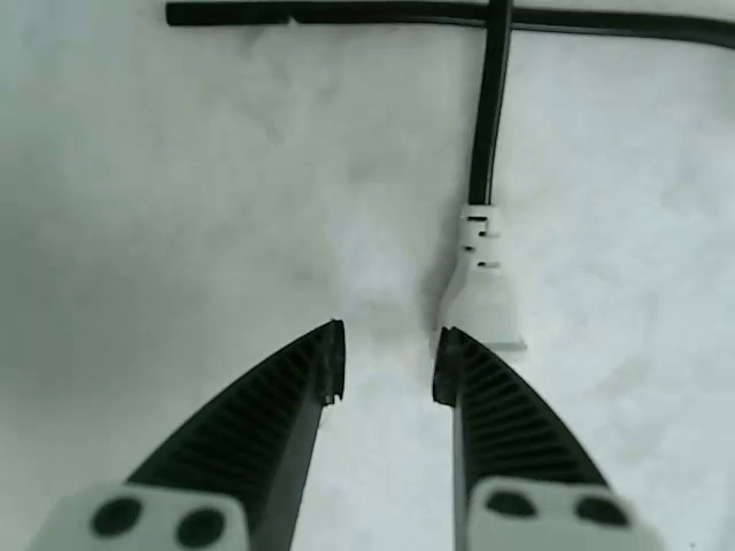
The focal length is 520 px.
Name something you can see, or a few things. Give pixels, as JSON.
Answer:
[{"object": "white loose plug", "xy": [482, 281]}]

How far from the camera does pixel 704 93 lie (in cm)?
12.5

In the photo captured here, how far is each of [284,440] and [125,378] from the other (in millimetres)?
71

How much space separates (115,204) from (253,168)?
0.035 meters

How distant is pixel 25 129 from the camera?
12.2 cm

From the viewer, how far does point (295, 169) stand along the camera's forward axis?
5.02 inches

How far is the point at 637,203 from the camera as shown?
5.22 inches

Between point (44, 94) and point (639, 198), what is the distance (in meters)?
0.146

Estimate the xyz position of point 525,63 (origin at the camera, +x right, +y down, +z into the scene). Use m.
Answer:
(0.035, -0.050, 0.122)

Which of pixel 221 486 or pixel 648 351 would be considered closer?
pixel 221 486

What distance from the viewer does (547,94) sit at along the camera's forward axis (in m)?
0.124

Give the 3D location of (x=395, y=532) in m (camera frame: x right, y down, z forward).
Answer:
(0.005, 0.078, 0.159)

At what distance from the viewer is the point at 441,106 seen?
125 millimetres

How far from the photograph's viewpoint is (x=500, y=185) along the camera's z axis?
0.429ft

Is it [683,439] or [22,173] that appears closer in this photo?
[22,173]

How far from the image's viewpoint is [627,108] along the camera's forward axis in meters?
0.126

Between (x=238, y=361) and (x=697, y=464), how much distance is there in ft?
0.456

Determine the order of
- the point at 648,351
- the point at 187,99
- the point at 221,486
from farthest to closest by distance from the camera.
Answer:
the point at 648,351, the point at 187,99, the point at 221,486
